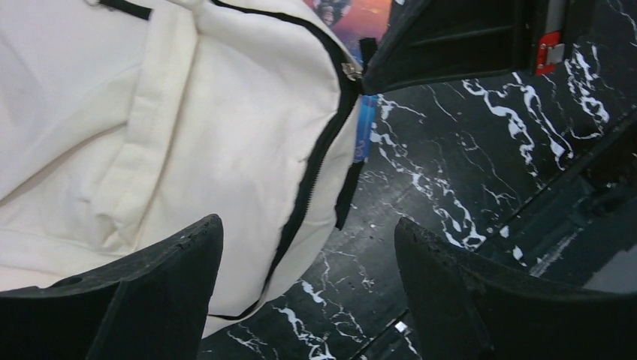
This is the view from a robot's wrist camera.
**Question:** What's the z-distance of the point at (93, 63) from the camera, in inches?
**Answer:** 10.9

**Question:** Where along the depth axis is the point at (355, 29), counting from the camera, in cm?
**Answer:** 34.3

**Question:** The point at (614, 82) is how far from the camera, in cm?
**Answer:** 41.1

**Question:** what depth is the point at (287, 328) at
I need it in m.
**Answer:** 0.342

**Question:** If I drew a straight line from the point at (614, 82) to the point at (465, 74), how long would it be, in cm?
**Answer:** 39.1

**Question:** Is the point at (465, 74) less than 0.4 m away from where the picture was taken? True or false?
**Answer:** True

